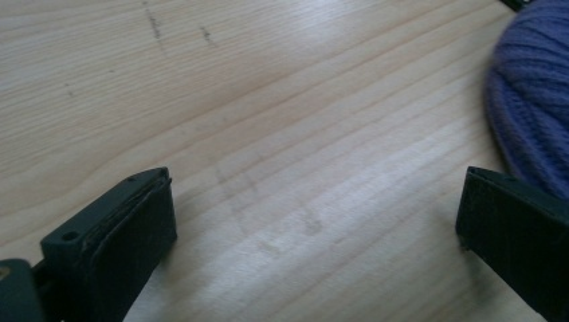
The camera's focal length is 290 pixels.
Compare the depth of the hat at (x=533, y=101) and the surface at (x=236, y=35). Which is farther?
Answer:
the surface at (x=236, y=35)
